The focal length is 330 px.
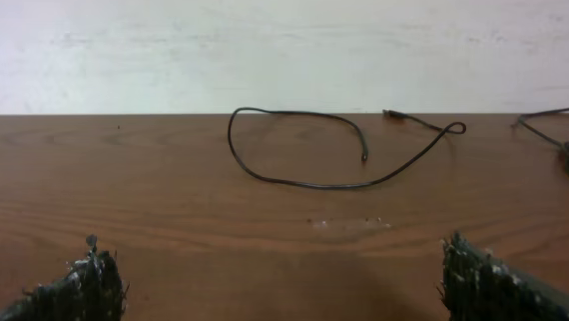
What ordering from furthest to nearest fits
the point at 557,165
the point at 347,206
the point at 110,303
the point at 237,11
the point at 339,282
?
the point at 237,11
the point at 557,165
the point at 347,206
the point at 339,282
the point at 110,303

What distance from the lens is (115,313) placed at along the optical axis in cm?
9.1

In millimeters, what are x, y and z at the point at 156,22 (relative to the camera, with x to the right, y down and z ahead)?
(-216, -232, 540)

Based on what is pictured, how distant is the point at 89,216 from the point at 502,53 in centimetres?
66.3

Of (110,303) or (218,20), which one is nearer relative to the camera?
(110,303)

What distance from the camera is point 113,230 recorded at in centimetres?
35.4

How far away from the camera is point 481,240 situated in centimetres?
32.9

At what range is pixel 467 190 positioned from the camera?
39.8 cm

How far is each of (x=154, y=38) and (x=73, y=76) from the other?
0.601 ft

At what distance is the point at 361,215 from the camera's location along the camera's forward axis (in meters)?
0.365

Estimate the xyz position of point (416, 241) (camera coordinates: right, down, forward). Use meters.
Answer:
(0.133, 0.082, 0.329)

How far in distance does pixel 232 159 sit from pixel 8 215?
28.4 cm

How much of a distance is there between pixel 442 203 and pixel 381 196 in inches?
2.68

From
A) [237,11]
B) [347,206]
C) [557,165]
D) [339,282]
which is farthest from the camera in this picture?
[237,11]

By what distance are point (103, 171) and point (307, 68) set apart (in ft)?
1.201

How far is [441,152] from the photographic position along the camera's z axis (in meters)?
0.477

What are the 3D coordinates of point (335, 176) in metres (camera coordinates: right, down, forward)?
(0.068, 0.021, 0.433)

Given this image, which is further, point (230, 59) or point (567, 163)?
point (230, 59)

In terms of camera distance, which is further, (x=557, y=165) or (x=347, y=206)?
(x=557, y=165)

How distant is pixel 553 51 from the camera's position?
541 mm

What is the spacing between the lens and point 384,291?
28.1 cm

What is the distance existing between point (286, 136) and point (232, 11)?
0.222 m

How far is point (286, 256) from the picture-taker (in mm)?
318
